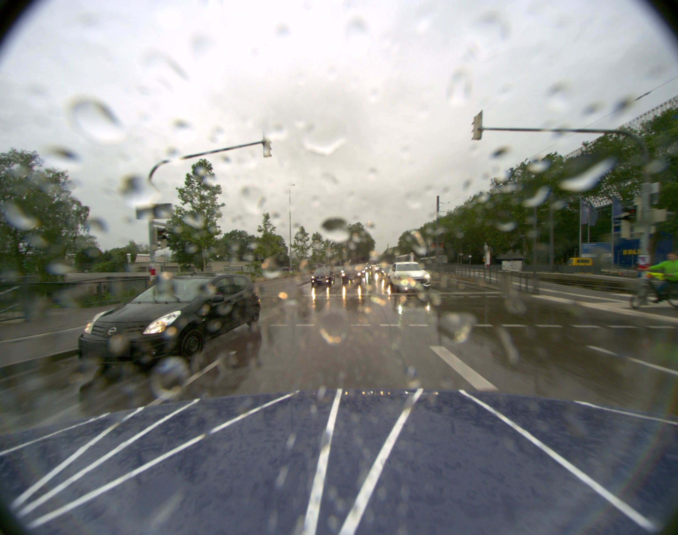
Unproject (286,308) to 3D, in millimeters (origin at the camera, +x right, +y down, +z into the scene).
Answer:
(-2094, 1481, 9218)

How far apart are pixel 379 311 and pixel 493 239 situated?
48.2m

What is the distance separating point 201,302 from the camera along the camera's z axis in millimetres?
5364

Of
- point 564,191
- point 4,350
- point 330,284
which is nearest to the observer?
point 4,350

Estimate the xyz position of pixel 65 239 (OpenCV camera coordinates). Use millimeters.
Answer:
(-29857, -3275, 25843)

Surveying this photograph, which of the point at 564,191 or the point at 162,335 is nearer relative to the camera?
the point at 162,335

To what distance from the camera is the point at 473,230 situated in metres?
57.4

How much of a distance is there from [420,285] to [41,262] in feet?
125

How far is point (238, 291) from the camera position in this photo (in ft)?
20.3

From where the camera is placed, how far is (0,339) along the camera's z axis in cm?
562

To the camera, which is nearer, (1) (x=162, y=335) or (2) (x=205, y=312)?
(1) (x=162, y=335)

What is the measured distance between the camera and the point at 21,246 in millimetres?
24212

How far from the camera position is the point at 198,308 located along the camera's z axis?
14.0ft

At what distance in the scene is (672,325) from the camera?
19.0ft

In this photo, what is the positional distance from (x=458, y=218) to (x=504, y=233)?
26812 millimetres

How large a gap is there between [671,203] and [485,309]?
32.1 meters

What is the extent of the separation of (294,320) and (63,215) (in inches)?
1364

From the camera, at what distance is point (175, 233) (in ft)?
49.0

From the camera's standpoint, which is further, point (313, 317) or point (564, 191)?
point (564, 191)

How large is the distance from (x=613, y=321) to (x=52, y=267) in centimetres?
4455

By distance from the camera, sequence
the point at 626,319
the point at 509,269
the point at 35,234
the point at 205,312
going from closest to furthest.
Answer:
the point at 205,312 → the point at 626,319 → the point at 35,234 → the point at 509,269

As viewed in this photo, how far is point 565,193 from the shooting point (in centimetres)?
3631

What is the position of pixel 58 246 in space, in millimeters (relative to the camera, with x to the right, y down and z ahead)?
(-30907, -2609, 26115)
